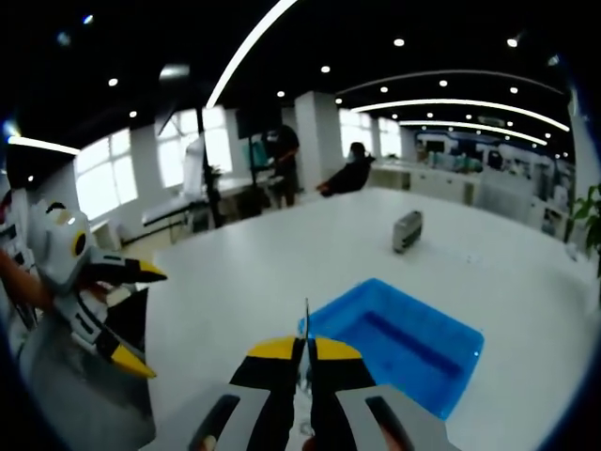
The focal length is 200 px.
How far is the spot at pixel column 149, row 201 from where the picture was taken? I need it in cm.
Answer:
Roughly 331.3 centimetres.
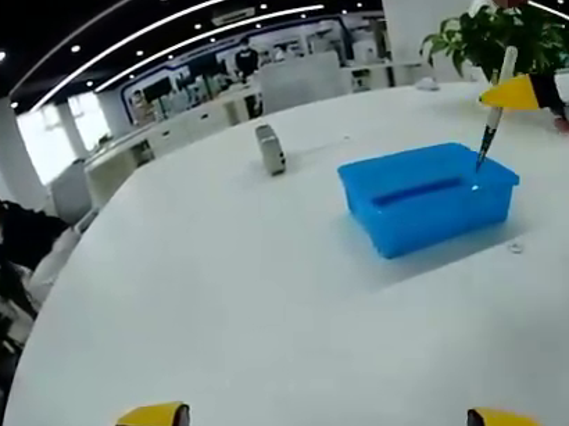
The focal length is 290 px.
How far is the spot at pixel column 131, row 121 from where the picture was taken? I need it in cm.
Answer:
Roughly 458.8 centimetres.
